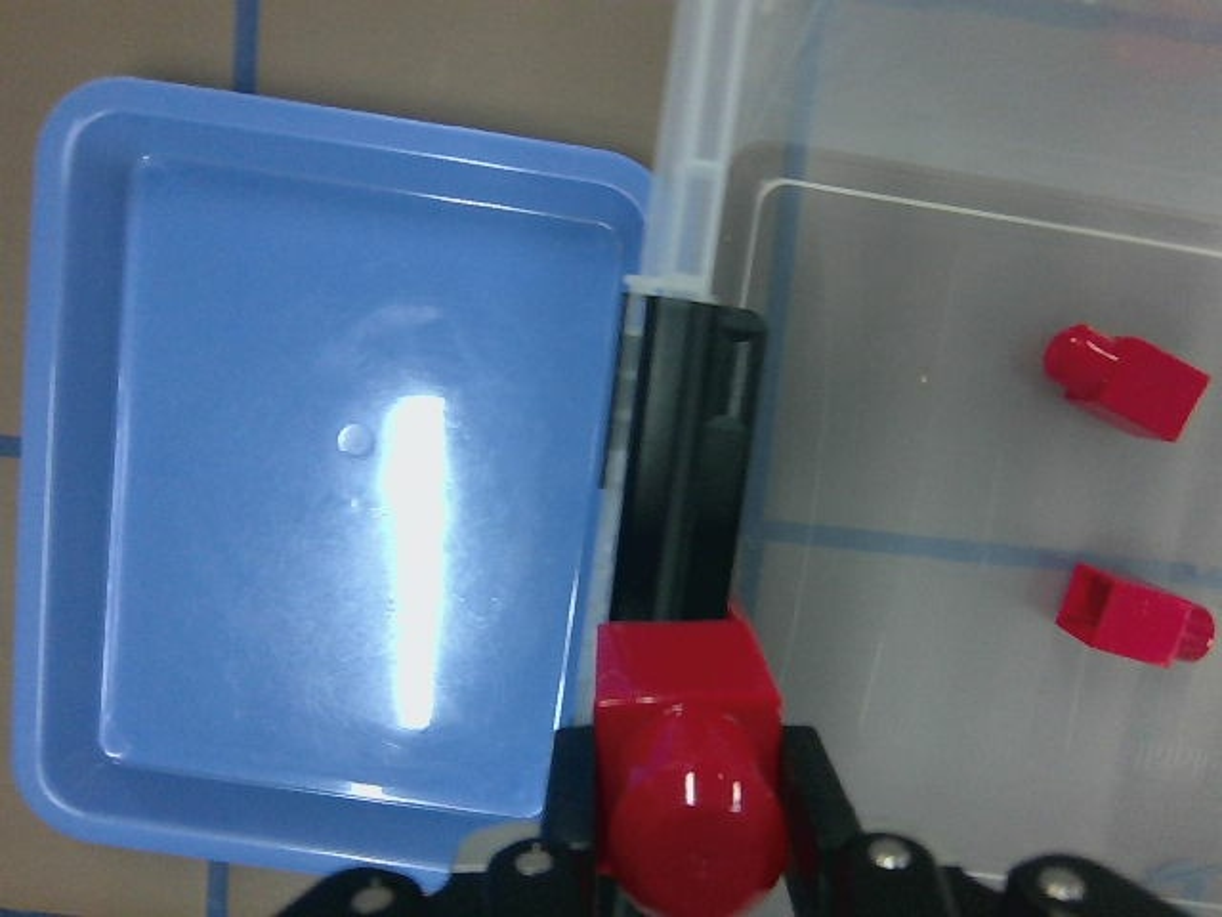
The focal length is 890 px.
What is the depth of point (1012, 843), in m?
0.42
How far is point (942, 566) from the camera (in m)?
0.41
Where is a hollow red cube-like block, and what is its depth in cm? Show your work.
Position in the image: (1117, 616)
Opposite edges: (1127, 656), (1149, 585)
Size in pixels = √((1149 - 1127)² + (656 - 585)²) = 74 px
Real size ≈ 3.2 cm
Depth = focal length × real size / size in pixels = 890 × 3.2 / 74 = 38.5 cm
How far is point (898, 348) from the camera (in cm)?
39.3
